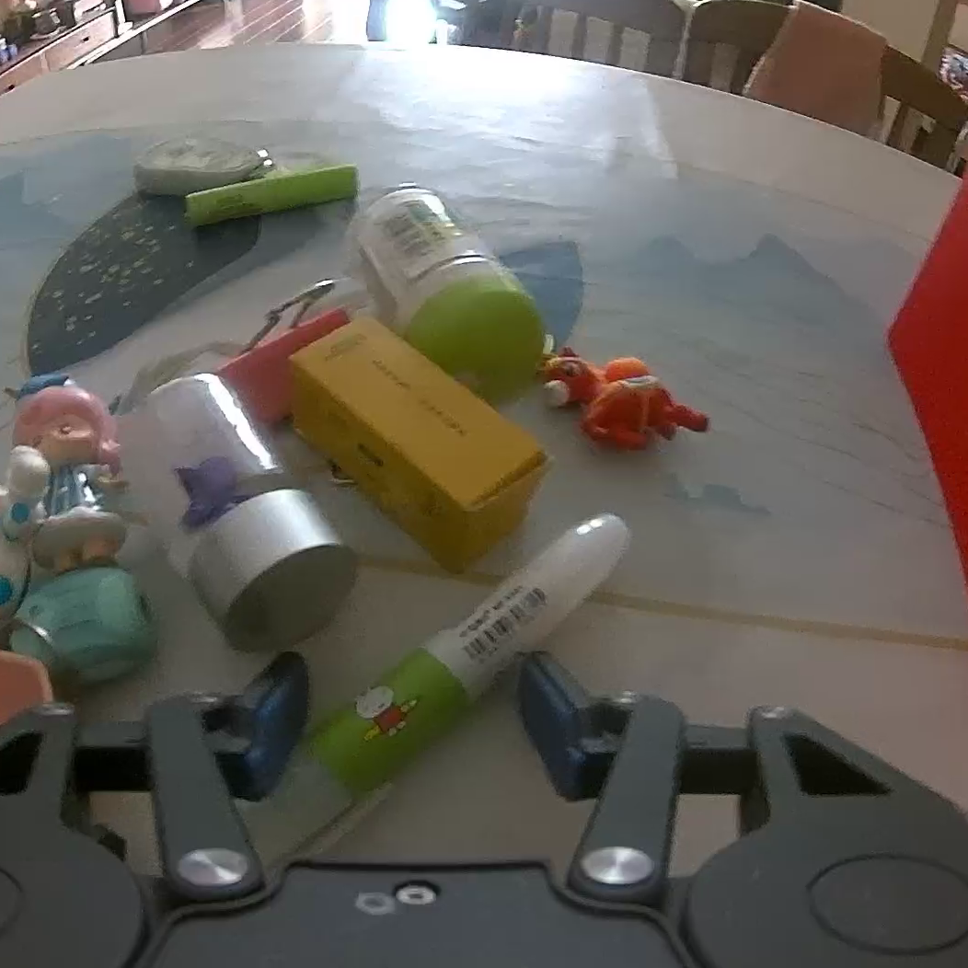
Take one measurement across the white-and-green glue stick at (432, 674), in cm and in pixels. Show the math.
Real span ≈ 1.8 cm
Edges: (414, 651), (463, 715)
Span in the image = sqrt((463 - 414)^2 + (715 - 651)^2) = 81 px
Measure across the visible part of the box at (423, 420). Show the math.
Real span ≈ 3.9 cm
Edges: (361, 488), (458, 383)
Span in the image = sqrt((458 - 361)^2 + (488 - 383)^2) = 143 px
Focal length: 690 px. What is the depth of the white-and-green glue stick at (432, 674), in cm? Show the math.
Distance = focal length * real span / span in the image = 690 * 1.8 / 81 = 15.3 cm
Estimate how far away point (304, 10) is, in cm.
302.4
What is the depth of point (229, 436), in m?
0.163
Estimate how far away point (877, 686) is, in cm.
16.1
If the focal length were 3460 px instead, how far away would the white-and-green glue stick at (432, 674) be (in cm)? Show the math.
Distance = focal length * real span / span in the image = 3460 * 1.8 / 81 = 76.9 cm
